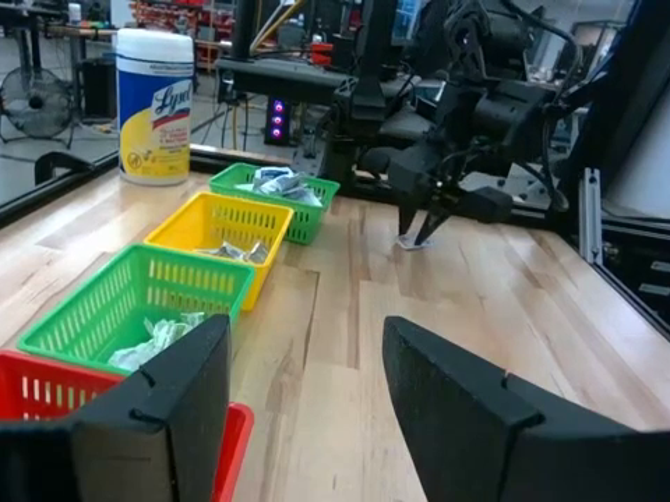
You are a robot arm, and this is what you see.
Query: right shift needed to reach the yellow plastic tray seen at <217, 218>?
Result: Nope.
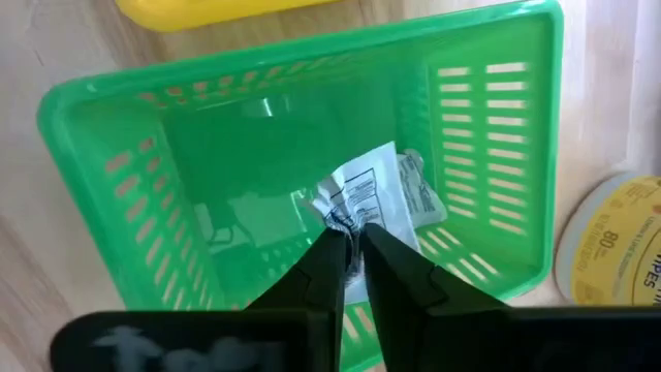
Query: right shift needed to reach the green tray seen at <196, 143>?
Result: Nope.
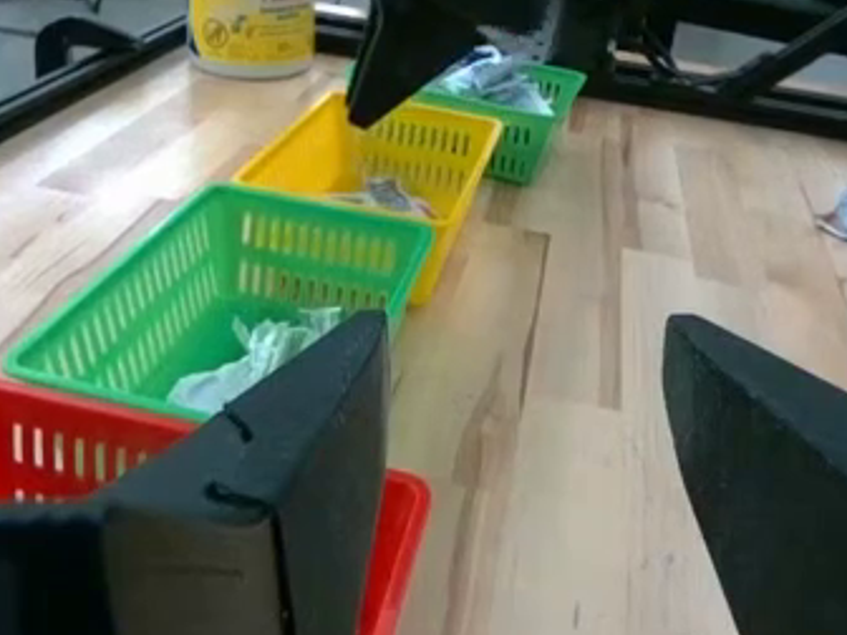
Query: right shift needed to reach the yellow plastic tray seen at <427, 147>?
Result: Nope.
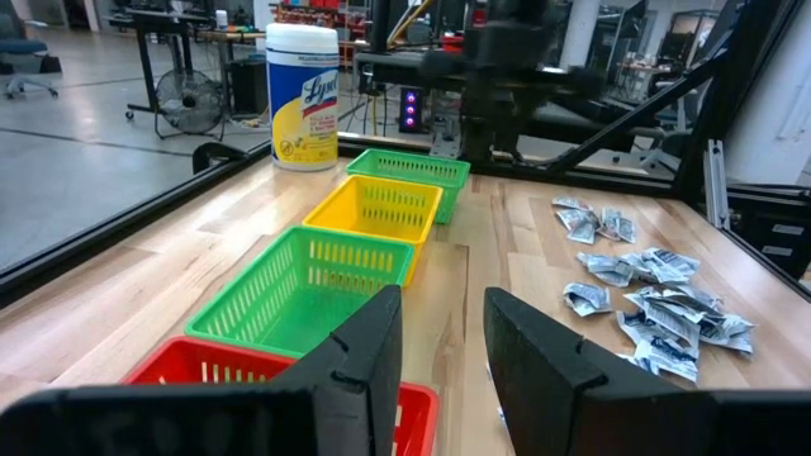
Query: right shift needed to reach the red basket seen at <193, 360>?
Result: Nope.
